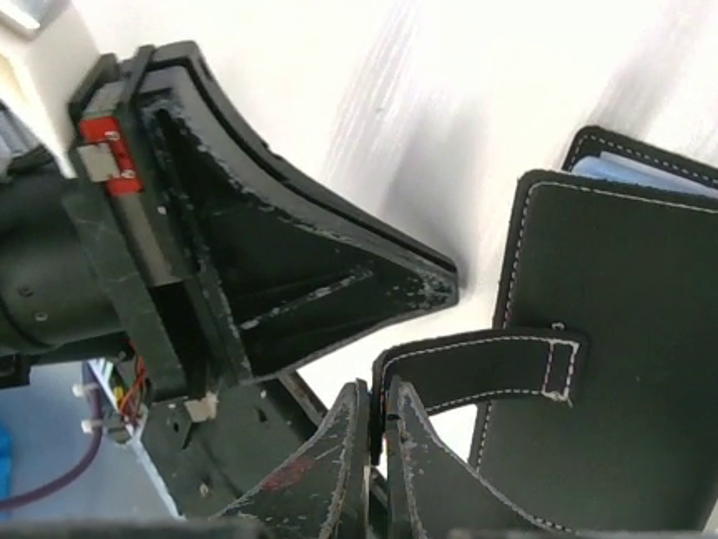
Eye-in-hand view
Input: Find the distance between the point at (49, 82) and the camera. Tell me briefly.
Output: The distance from the camera to the point at (49, 82) is 15.7 centimeters.
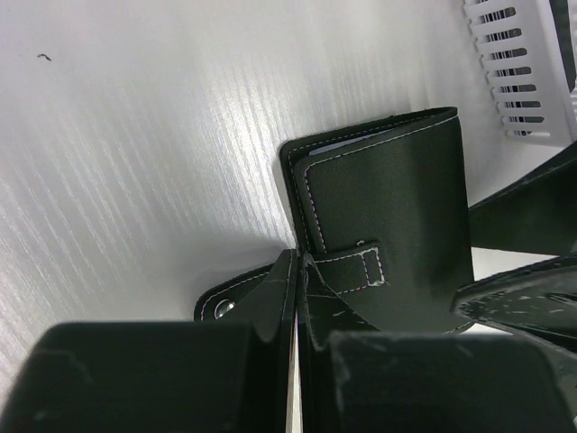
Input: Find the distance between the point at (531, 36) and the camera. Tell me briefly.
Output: The distance from the camera to the point at (531, 36) is 15.2 centimeters.
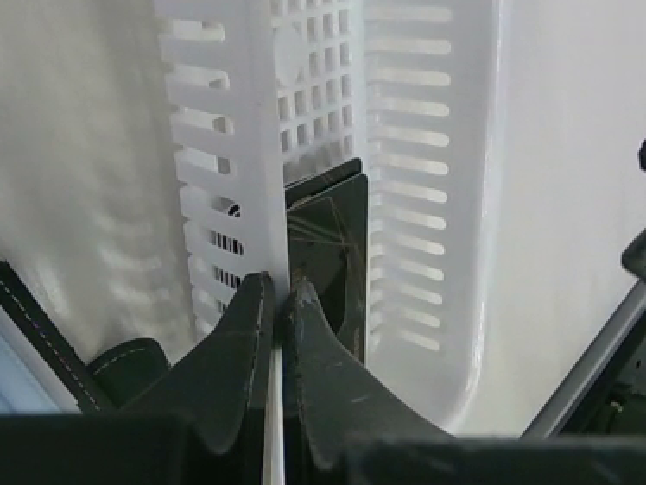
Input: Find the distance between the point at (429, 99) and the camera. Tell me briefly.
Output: The distance from the camera to the point at (429, 99) is 20.7 centimeters.
